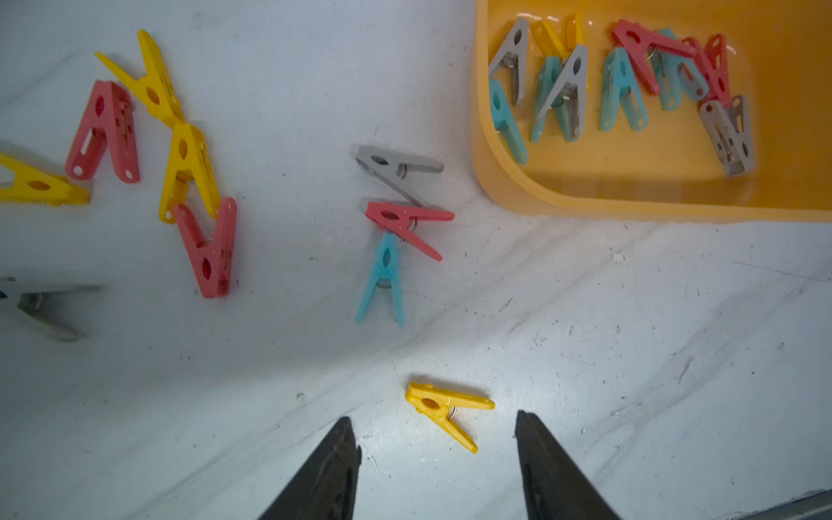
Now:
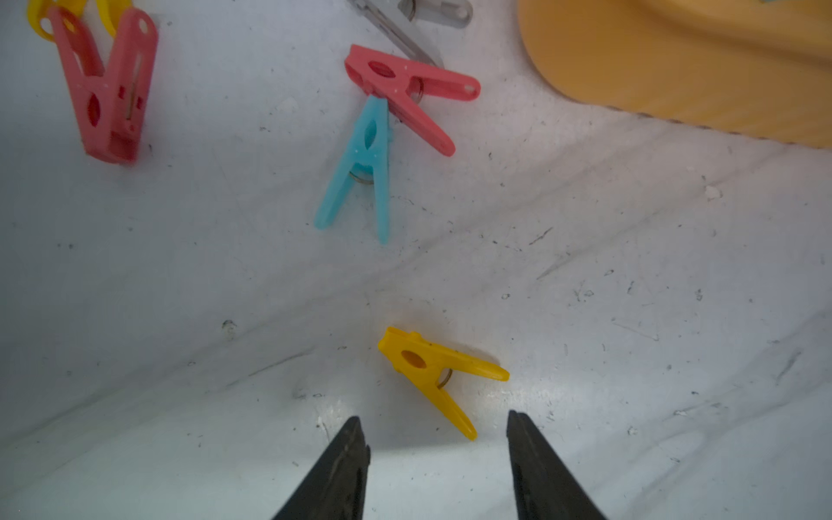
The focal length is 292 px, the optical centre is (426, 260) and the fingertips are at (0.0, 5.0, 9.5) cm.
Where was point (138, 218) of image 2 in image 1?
[234, 331]
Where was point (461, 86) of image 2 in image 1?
[441, 217]
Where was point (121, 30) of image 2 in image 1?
[221, 214]
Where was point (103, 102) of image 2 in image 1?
[212, 263]
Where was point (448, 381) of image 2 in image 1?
[454, 414]
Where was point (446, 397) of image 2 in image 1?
[454, 425]
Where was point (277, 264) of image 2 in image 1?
[330, 349]
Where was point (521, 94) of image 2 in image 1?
[482, 210]
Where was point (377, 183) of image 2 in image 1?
[394, 288]
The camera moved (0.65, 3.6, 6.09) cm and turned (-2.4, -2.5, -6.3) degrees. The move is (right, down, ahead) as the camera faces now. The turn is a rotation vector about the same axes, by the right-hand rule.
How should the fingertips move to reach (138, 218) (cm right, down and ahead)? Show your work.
Same point in image 1: (234, 331)
Lens distortion: small
With the camera's turn undone = (234, 331) rotated by (2.4, 2.5, 6.3) degrees = (247, 296)
Parallax in x = 247 - 138 = 109 px
Pixels from centre = 247 - 426 = -179 px
Depth = (focal length · move right - pixels from centre · move ahead) / parallax = (292 · 0.65 - (-179) · 6.09) / 109 = (189.8 - (-1090.11)) / 109 = 1279.91 / 109 = 11.7 cm
Right of the camera = (x - centre x) · depth / focal length = (138 - 426) · 11.7 / 292 = -11.5 cm
Down from the camera = (y - centre y) · depth / focal length = (218 - 260) · 11.7 / 292 = -1.7 cm
From the fingertips = (right, down, depth) - fingertips = (-11.5, -1.7, 11.7) - (0.0, 5.0, 9.5) = (-11.5, -6.7, 2.2) cm
Between the fingers? no
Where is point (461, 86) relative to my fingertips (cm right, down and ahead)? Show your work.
Same point in image 1: (441, 217)
Lens distortion: small
With the camera's turn undone = (441, 217) rotated by (2.4, 2.5, 6.3) degrees = (459, 207)
Parallax in y = 207 - 86 = 121 px
Pixels from centre = 207 - 260 = -53 px
Depth = (focal length · move down - pixels from centre · move ahead) / parallax = (292 · 3.6 - (-53) · 6.09) / 121 = (1051.2 - (-322.77)) / 121 = 1373.97 / 121 = 11.4 cm
Right of the camera ≈ 1.3 cm
Down from the camera ≈ -6.4 cm
From the fingertips = (right, down, depth) - fingertips = (1.3, -6.4, 11.4) - (0.0, 5.0, 9.5) = (1.3, -11.4, 1.9) cm
Between the fingers? no
